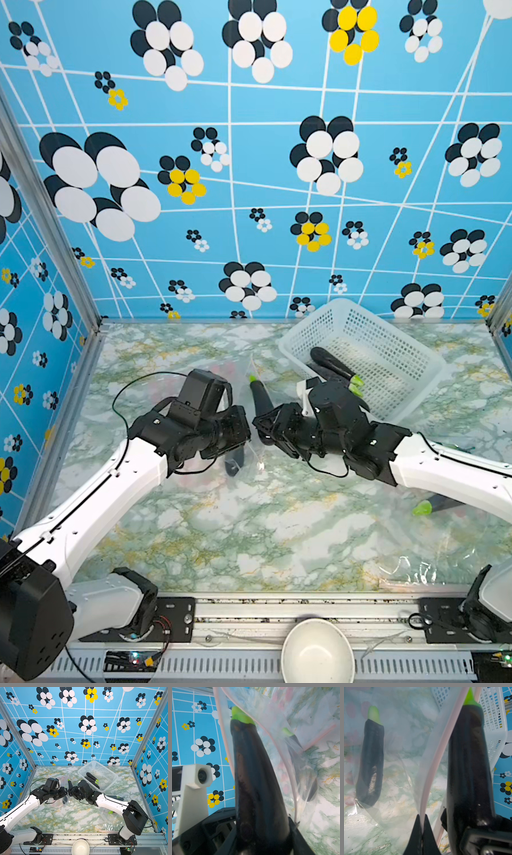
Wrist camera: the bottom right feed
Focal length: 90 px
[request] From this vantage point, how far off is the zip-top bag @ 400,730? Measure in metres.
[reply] 0.240 m.
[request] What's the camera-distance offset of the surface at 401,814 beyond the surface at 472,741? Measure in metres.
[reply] 0.174 m.
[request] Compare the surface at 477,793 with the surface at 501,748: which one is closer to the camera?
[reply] The surface at 477,793.
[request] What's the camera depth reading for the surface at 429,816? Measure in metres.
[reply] 0.328 m.
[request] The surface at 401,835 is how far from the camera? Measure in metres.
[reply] 0.266 m.
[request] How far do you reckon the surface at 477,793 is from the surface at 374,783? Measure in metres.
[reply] 0.150 m.
